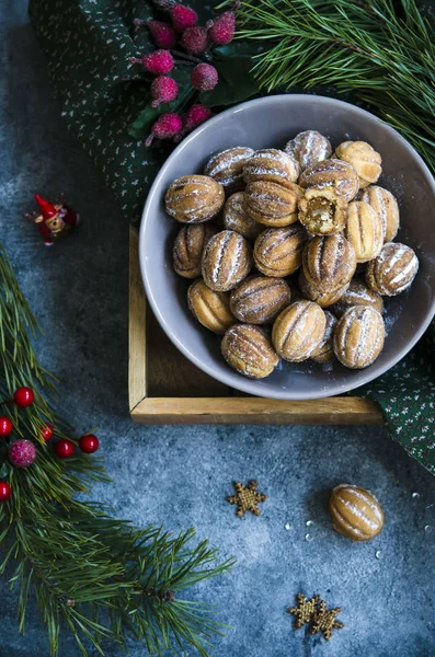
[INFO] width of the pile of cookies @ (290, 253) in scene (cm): 15.2
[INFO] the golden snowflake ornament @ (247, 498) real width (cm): 2.6
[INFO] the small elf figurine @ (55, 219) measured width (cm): 2.8
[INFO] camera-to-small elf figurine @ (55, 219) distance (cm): 88.7
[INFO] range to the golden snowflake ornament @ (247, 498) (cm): 89.4
